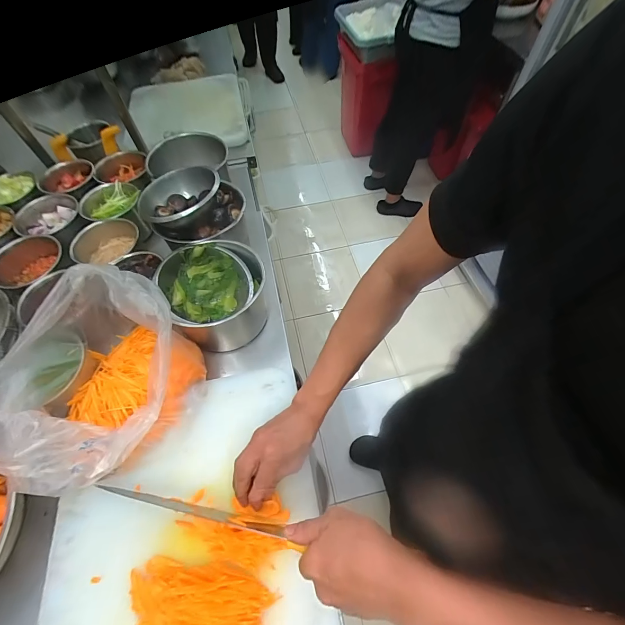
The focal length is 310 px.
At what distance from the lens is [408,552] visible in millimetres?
262

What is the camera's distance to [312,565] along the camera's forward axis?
286 mm

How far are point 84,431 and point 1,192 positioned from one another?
621 millimetres

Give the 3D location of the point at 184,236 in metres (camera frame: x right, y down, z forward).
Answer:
(-0.229, -0.135, 0.553)

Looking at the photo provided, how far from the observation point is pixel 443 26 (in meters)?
1.377

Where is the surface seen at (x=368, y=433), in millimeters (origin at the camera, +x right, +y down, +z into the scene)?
(217, 470, 1204)

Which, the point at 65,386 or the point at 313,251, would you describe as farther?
the point at 313,251

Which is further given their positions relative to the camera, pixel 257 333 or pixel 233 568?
pixel 257 333

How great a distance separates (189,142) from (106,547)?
29.16 inches

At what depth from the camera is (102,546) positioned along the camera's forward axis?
398 mm

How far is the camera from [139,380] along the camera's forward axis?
46.5cm

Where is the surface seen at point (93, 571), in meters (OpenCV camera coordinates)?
(-0.273, 0.322, 0.387)

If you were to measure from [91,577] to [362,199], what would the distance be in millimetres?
1768

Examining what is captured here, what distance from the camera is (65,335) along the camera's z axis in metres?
0.496

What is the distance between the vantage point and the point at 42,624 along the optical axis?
0.363 metres

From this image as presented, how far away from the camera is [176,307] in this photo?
51.1 centimetres

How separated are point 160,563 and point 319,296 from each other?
4.013ft

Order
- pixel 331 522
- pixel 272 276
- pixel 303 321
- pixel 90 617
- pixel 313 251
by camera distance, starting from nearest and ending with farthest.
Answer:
pixel 331 522
pixel 90 617
pixel 272 276
pixel 303 321
pixel 313 251

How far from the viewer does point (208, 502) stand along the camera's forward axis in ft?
1.398

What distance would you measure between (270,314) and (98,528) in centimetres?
39.3

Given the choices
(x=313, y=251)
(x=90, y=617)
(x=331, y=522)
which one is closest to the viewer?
(x=331, y=522)

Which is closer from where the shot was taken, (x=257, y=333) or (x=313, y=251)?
(x=257, y=333)

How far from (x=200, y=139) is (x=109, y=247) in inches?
12.05
